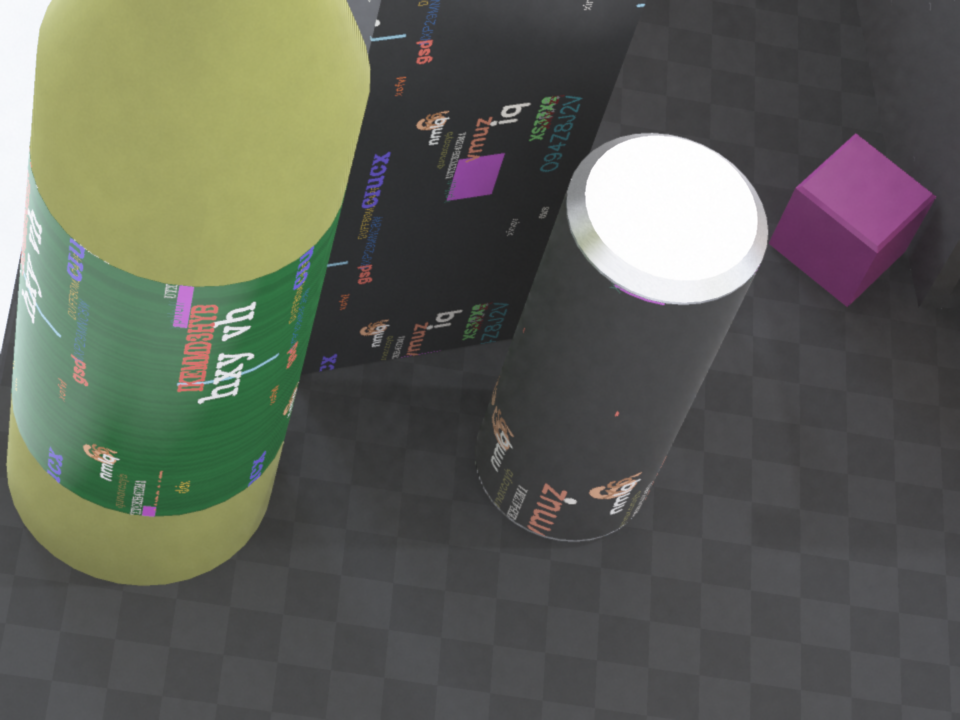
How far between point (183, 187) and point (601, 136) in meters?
0.295

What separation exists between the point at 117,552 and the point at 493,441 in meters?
0.112

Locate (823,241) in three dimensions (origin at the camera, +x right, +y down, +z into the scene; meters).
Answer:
(0.107, -0.037, 0.810)

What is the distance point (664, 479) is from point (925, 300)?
114 millimetres

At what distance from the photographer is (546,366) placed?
2.271ft

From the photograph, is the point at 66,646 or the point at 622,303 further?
the point at 66,646

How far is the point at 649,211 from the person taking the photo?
65.7 centimetres

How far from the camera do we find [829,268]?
2.676 ft

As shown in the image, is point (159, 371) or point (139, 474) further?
point (139, 474)

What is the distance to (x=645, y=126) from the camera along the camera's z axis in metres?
0.847

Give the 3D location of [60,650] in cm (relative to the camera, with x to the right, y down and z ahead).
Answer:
(-11.5, 7.9, 70.8)

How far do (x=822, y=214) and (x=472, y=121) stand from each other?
16.2 cm

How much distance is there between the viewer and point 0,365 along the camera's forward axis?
75.4cm

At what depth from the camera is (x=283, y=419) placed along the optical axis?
68.9 centimetres

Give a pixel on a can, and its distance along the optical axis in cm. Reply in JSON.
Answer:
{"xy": [618, 333], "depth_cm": 66.3}

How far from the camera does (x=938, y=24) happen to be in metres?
0.819

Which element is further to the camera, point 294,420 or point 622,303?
point 294,420

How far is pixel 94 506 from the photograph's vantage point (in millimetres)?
690
